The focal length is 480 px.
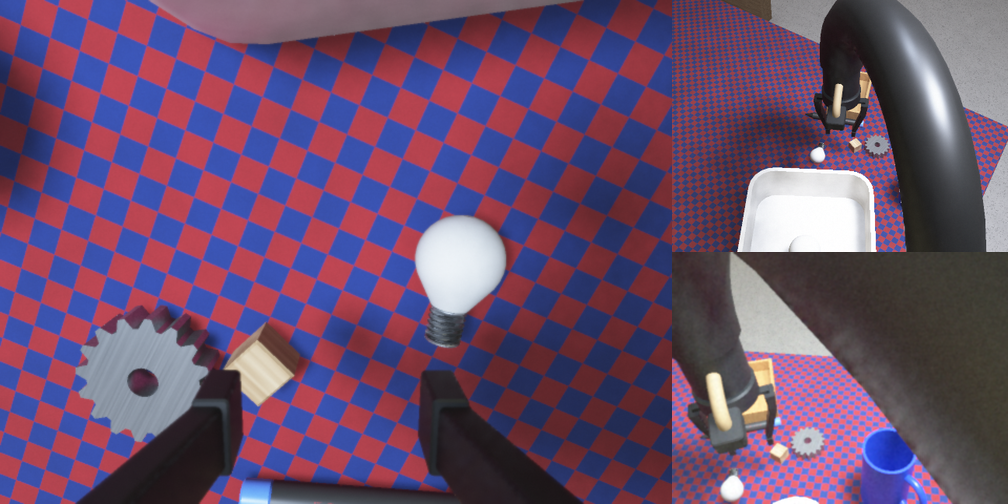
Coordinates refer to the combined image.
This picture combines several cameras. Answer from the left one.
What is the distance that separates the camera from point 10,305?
0.671 ft

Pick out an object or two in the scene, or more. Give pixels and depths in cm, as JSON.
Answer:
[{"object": "cube", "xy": [263, 364], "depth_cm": 18.3}, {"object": "gear", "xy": [138, 387], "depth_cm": 19.8}, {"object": "bulb", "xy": [457, 272], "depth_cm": 15.9}]

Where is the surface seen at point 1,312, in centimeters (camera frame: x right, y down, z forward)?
(-14.4, 2.6, 20.6)

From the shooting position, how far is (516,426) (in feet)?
0.68

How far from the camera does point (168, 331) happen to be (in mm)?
186

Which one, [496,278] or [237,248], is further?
[237,248]

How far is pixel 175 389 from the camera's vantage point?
19.3cm

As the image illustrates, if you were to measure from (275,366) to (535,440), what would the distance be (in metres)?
0.12

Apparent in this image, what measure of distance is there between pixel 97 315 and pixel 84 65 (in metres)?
0.10

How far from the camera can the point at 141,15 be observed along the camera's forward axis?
0.17 metres

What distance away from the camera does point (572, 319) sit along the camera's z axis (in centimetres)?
19.4

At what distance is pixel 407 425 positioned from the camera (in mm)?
209

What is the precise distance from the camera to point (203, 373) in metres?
0.19

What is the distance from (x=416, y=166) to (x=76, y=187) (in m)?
0.14

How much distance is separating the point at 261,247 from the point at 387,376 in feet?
0.25

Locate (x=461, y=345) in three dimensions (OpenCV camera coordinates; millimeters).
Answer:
(52, 39, 199)

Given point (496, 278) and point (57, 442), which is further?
point (57, 442)

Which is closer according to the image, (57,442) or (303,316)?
(303,316)
